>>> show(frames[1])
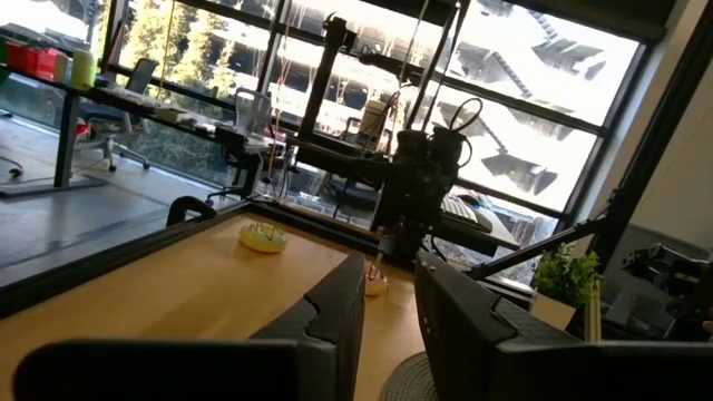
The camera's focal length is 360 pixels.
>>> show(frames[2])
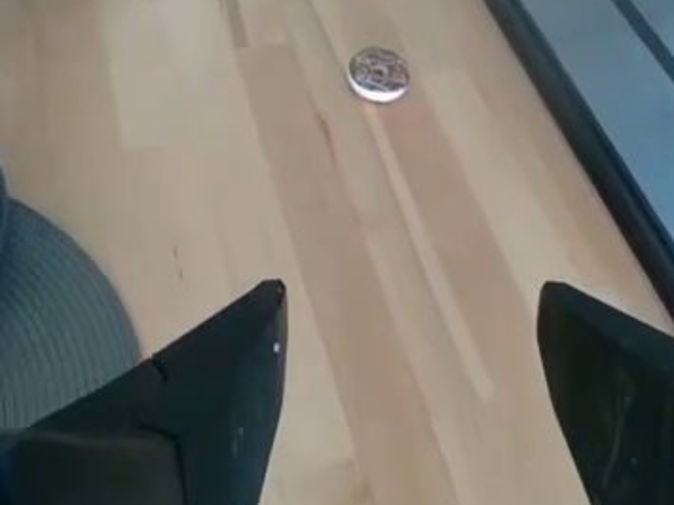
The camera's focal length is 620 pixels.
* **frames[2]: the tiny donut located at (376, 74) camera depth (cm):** 49.0
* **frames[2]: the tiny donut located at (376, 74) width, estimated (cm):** 5.2
